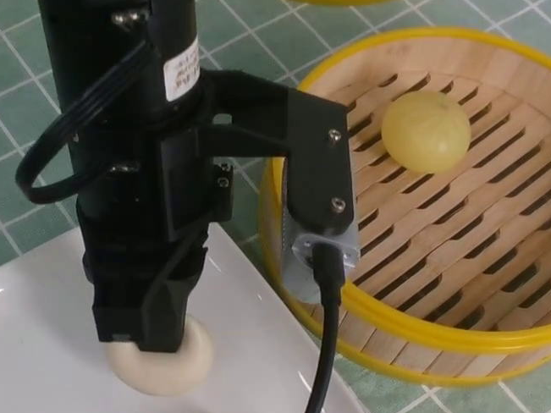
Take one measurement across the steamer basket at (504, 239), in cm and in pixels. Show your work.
Real span ≈ 23.2 cm
Edge pixels: (460, 29), (511, 375)
Apparent span = √((511 − 460)² + (375 − 29)²) = 350 px
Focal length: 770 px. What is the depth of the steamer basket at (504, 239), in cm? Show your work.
Depth = focal length × real span ÷ apparent span = 770 × 23.2 ÷ 350 = 51.0 cm
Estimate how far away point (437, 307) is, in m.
0.46
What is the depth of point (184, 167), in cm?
30.0
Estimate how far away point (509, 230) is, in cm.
48.8
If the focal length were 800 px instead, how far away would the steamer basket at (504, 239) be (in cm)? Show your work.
Depth = focal length × real span ÷ apparent span = 800 × 23.2 ÷ 350 = 53.0 cm
